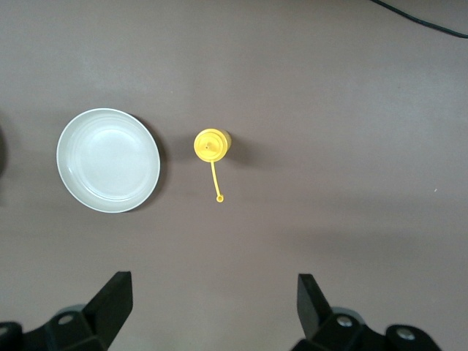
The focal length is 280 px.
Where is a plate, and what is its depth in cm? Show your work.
Position in the image: (107, 155)
Opposite edges: (70, 122), (146, 198)
Size in the image = √((146 - 70)² + (198 - 122)²) = 107 px
True size ≈ 20.0 cm
Distance from the camera = focal length × true size / size in the image = 280 × 20.0 / 107 = 52.3 cm
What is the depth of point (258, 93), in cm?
51.9
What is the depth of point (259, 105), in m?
0.522
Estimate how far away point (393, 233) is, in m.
0.553
